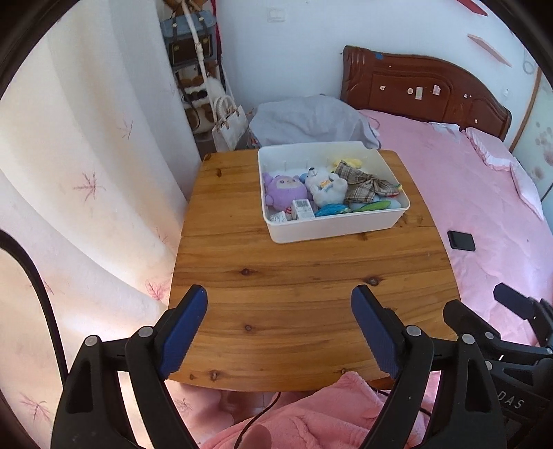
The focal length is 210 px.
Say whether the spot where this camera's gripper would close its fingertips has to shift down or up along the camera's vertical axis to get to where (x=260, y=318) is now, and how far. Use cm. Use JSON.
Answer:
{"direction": "down", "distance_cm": 12.9}

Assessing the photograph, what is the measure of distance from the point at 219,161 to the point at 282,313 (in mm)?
479

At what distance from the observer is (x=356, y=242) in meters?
0.47

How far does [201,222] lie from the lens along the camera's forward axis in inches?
19.12

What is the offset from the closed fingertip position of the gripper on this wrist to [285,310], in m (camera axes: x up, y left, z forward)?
(-0.115, -0.017, 0.250)

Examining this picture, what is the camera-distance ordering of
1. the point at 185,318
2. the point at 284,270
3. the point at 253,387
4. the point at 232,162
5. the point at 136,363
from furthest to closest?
the point at 232,162 → the point at 284,270 → the point at 253,387 → the point at 185,318 → the point at 136,363

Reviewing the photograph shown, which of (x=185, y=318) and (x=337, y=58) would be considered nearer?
(x=185, y=318)

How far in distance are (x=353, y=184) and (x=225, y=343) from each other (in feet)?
1.42

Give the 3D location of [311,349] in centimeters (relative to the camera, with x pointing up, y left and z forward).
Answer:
(-21.5, -6.4, 33.9)

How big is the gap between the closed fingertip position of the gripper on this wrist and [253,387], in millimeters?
293

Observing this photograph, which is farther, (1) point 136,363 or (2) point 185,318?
(2) point 185,318

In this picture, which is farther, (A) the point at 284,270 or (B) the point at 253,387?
(A) the point at 284,270

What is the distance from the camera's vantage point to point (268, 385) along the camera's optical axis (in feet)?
0.98

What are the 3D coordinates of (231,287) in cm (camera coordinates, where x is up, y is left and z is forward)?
(-11.2, 8.8, 40.2)

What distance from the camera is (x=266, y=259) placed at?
17.32 inches

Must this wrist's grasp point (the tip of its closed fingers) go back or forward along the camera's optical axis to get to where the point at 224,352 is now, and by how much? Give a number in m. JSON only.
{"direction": "forward", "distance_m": 0.199}

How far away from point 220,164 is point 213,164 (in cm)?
2.4

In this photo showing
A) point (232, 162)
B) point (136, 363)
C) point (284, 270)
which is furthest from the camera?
point (232, 162)

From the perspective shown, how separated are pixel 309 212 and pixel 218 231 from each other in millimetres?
208

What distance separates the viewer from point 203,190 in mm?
545

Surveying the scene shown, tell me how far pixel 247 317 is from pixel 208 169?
1.437 ft

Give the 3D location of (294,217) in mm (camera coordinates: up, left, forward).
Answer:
(27, -38, 441)

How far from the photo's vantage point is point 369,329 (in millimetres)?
85

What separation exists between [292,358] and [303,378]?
0.04 metres

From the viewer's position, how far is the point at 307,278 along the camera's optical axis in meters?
0.42

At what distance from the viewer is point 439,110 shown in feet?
2.44

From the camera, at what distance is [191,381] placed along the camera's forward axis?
0.29 metres
